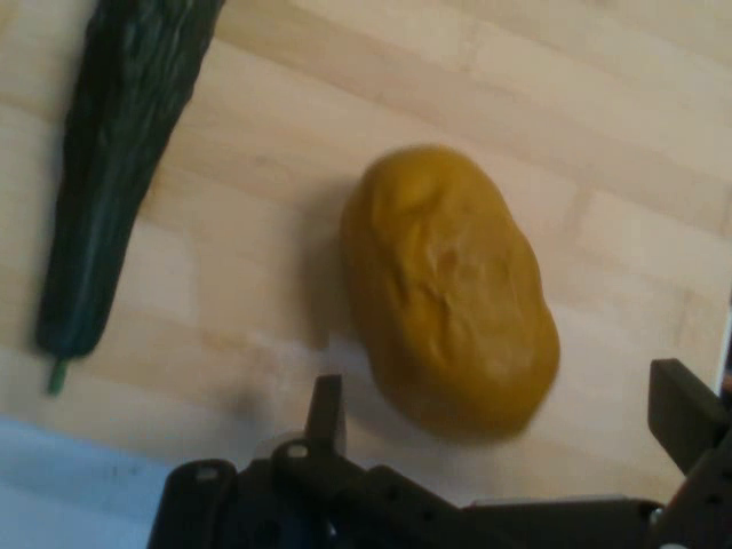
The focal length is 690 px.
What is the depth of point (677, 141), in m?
0.29
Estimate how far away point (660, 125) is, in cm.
28.7
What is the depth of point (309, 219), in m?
0.25
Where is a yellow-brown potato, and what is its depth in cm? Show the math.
Position in the image: (453, 317)
Edge pixels: (405, 149), (487, 438)
Size in pixels = √((487 − 405)² + (438 − 149)²) = 300 px
Physical size ≈ 9.3 cm
Distance = focal length × physical size ÷ size in pixels = 690 × 9.3 ÷ 300 = 21.4 cm
